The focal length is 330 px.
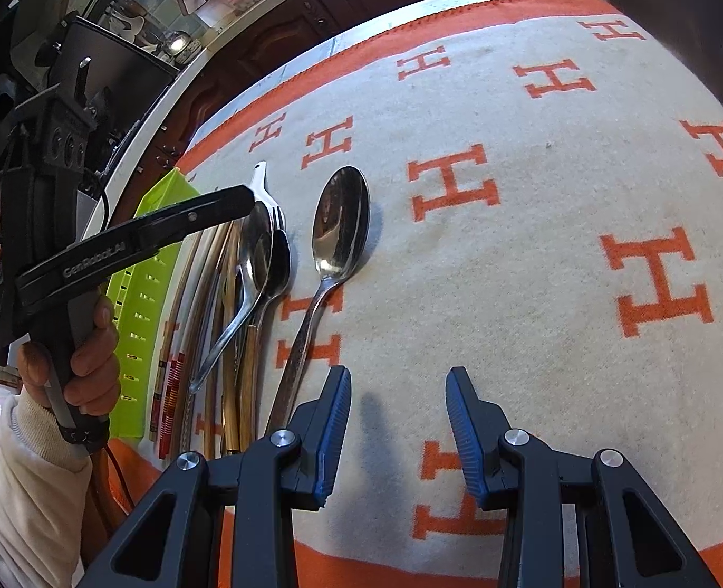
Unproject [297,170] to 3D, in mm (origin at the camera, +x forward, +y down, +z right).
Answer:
(243, -98, -53)

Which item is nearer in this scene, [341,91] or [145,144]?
[341,91]

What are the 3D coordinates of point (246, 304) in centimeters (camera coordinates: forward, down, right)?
(18.6, 0.6, -6.9)

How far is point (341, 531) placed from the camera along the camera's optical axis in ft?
0.41

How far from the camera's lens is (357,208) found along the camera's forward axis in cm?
16.2

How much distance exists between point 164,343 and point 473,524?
0.28 m

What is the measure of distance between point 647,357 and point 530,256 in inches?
2.65

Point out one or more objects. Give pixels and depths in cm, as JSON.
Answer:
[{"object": "lone spoon", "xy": [340, 220], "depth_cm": 16.5}, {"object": "orange-and-cream blanket", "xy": [540, 263], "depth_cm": 12.2}]

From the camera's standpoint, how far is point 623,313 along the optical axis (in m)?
0.10

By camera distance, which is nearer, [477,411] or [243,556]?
[243,556]

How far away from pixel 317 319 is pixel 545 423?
0.407ft

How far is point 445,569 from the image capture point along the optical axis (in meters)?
0.10

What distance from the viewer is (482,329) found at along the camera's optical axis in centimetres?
12.7

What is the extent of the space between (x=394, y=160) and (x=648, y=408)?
189 millimetres

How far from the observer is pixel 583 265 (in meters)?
0.11

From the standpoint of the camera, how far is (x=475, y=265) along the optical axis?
0.14m

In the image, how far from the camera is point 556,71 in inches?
5.91

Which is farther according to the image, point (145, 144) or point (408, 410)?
point (145, 144)
